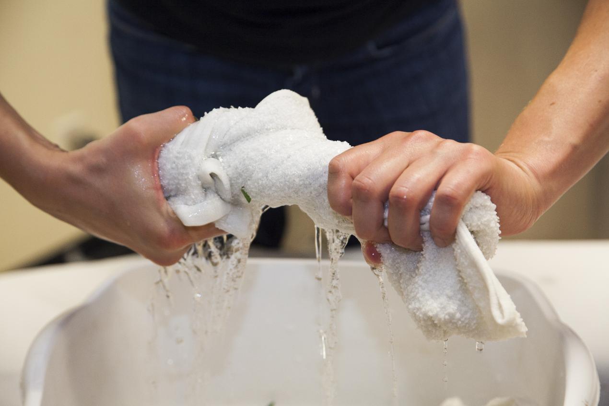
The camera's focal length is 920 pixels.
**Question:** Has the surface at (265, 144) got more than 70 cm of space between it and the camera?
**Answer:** no

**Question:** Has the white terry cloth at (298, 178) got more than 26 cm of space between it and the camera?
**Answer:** yes

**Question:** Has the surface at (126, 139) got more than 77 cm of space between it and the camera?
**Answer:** no

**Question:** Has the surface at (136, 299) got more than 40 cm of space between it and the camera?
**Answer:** yes

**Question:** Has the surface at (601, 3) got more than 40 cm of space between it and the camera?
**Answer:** yes

